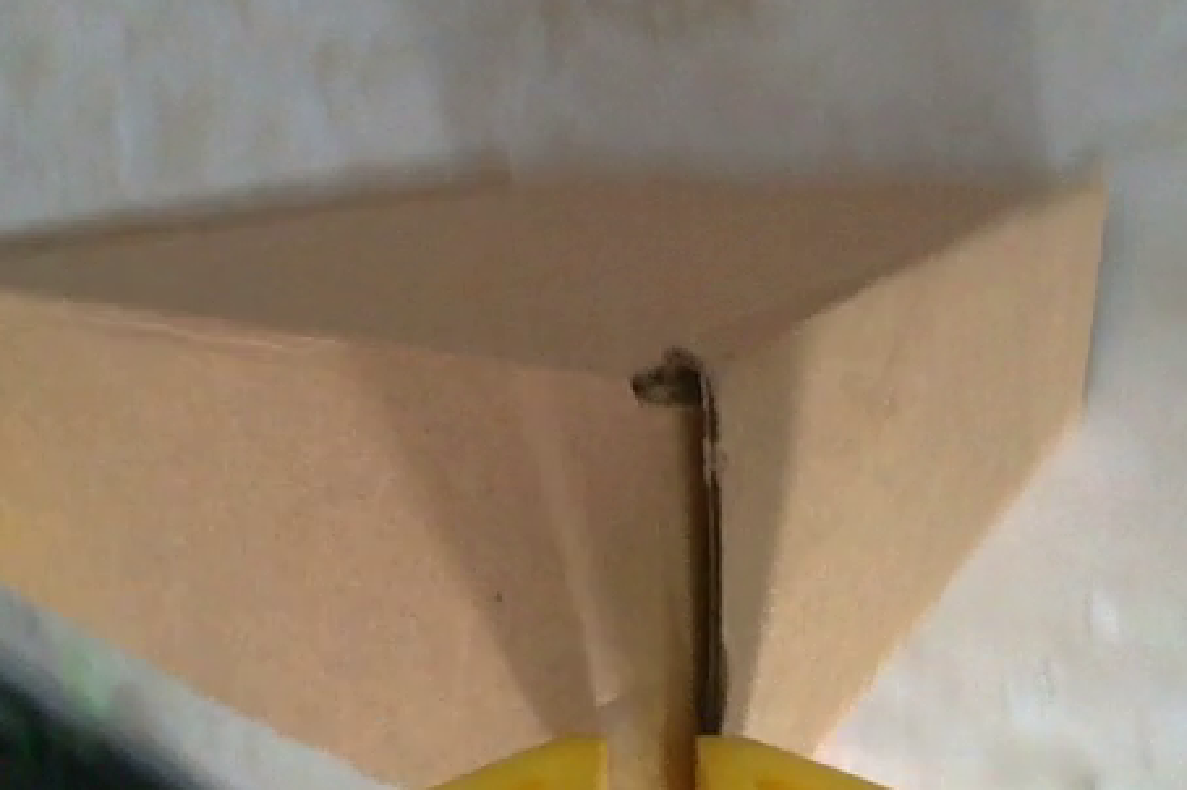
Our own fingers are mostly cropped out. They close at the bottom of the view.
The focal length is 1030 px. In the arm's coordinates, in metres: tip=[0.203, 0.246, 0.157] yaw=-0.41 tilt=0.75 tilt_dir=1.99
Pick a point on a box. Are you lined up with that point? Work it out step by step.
Box: at (335, 495)
Spot straight below the gripper: (655, 787)
Gap right in the picture ≈ -0.034 m
Gap up in the picture ≈ 0.026 m
Picture right, in the arm's axes = (cos(yaw), sin(yaw)) = (cos(-0.41), sin(-0.41)) = (0.917, -0.399)
Picture up, in the arm's axes = (-sin(yaw), cos(yaw)) = (0.399, 0.917)
Move = gap right × picture right + gap up × picture up = -0.034 × (0.917, -0.399) + 0.026 × (0.399, 0.917) = (-0.021, 0.037) m
New position = tip + move = (0.203, 0.246) + (-0.021, 0.037) = (0.182, 0.283) m
Distance to move = √((-0.021)² + 0.037²) = 0.043 m
Lined up (within 0.02 m)? 0.043 ≥ 0.02, so no
